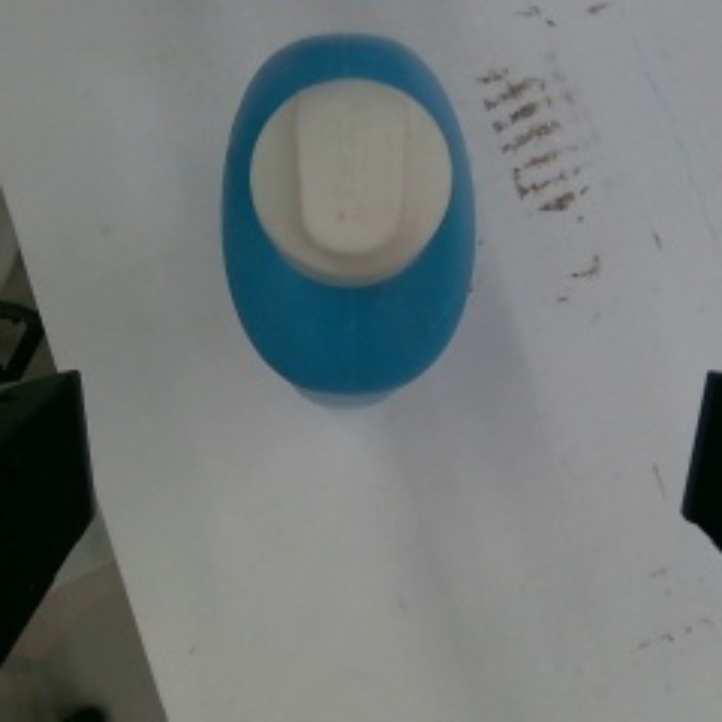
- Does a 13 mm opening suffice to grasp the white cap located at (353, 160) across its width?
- no
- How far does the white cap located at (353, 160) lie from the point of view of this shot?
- 0.098 m
